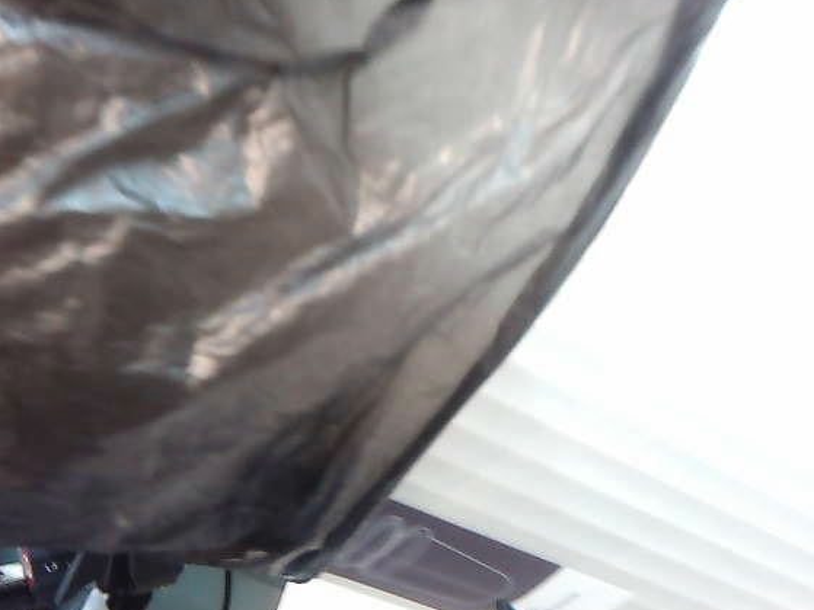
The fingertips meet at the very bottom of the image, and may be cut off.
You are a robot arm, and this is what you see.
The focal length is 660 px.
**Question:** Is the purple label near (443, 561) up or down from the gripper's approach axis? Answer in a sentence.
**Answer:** In the gripper's frame, the vertical direction toward the purple label near (443, 561) is down.

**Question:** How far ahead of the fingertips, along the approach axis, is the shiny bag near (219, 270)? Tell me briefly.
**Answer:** Around 2.3 cm forward.

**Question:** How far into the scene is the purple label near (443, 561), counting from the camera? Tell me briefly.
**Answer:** Roughly 17.0 cm from the viewpoint.

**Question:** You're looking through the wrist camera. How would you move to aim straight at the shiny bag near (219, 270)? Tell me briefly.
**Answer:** About 1.1 cm to the left and 4.1 cm up.

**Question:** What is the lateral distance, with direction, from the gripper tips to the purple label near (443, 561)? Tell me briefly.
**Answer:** 3.0 cm to the right, roughly.

